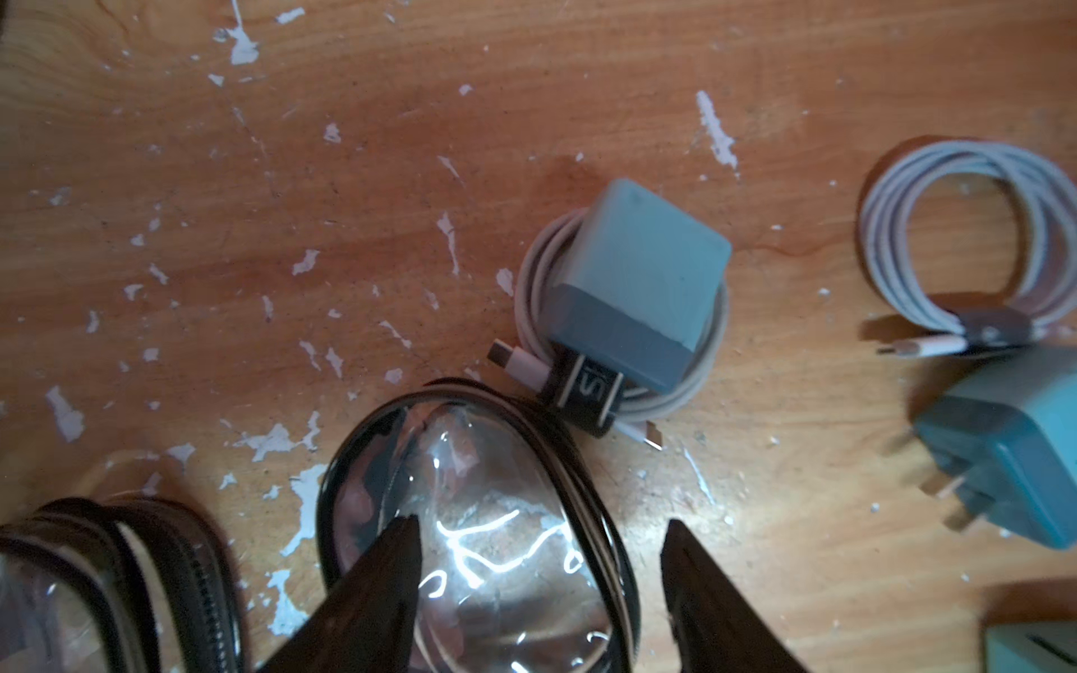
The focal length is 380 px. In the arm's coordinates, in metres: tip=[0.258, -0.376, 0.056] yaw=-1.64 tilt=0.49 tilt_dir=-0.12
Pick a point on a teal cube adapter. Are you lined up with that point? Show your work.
Teal cube adapter: at (634, 286)
Spot straight below the gripper: (542, 489)
Offset right in the image ≈ 0.024 m
Offset up in the image ≈ 0.061 m
Image right, in the arm's axes = (cos(yaw), sin(yaw)) = (cos(-1.64), sin(-1.64)) = (-0.069, -0.998)
Image up, in the arm's axes = (-sin(yaw), cos(yaw)) = (0.998, -0.069)
Move = offset right × image right + offset up × image up = 0.024 × (-0.069, -0.998) + 0.061 × (0.998, -0.069) = (0.059, -0.028) m
Goal = tip + move = (0.258, -0.376) + (0.059, -0.028) = (0.317, -0.404) m
Distance to move = √(0.059² + (-0.028)²) = 0.065 m
Lined up (within 0.02 m)? 0.065 ≥ 0.02, so no
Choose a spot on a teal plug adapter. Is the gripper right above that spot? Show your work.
Teal plug adapter: at (989, 428)
Spot straight below the gripper: (542, 489)
Offset right in the image ≈ 0.132 m
Offset up in the image ≈ 0.021 m
Image right, in the arm's axes = (cos(yaw), sin(yaw)) = (cos(-1.64), sin(-1.64)) = (-0.069, -0.998)
Image up, in the arm's axes = (-sin(yaw), cos(yaw)) = (0.998, -0.069)
Move = offset right × image right + offset up × image up = 0.132 × (-0.069, -0.998) + 0.021 × (0.998, -0.069) = (0.012, -0.133) m
Goal = tip + move = (0.258, -0.376) + (0.012, -0.133) = (0.270, -0.509) m
Distance to move = √(0.012² + (-0.133)²) = 0.134 m
Lined up (within 0.02 m)? 0.134 ≥ 0.02, so no
